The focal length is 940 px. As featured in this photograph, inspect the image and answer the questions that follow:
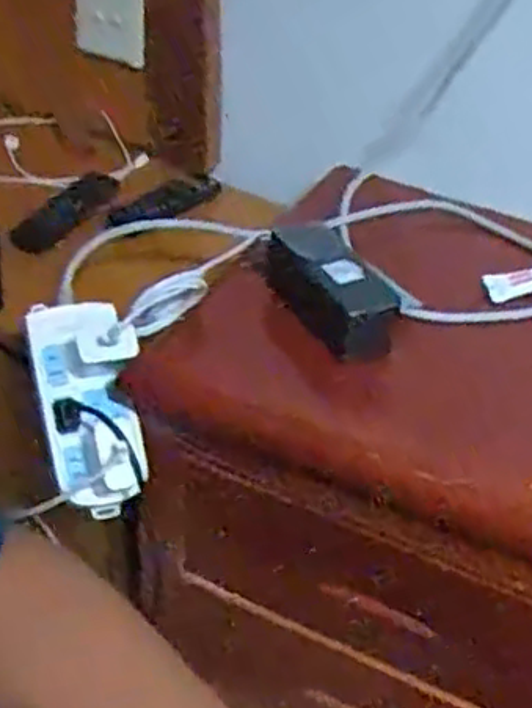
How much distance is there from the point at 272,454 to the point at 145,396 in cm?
11.5

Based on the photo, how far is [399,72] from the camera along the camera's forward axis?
1.462 m

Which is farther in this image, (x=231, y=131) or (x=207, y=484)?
(x=231, y=131)

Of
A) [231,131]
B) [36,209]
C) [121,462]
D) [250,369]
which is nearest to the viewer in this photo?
[121,462]

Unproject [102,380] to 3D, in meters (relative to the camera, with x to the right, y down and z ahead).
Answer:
(-0.132, 0.022, 0.764)

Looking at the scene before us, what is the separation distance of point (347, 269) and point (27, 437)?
1.349 feet

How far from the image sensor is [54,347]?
2.469 feet

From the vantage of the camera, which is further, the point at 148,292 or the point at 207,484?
the point at 207,484

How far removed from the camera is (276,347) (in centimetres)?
76.4

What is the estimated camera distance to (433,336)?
80.6 centimetres

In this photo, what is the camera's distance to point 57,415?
759mm

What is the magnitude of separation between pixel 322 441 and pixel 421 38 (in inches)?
31.30

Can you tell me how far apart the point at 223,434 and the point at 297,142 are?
981mm

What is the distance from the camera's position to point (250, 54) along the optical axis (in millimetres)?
1404

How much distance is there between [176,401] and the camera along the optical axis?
0.764 meters

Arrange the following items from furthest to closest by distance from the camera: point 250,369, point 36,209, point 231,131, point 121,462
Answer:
point 231,131 > point 36,209 > point 250,369 > point 121,462

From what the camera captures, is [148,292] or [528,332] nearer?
[148,292]

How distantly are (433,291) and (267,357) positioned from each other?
22.9cm

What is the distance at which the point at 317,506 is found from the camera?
0.795 meters

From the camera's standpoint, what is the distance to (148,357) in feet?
2.477

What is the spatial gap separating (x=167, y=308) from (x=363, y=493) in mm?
223

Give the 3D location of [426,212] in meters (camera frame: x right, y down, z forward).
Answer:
(0.155, -0.136, 0.928)

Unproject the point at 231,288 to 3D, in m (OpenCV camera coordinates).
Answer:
(-0.029, -0.054, 0.789)
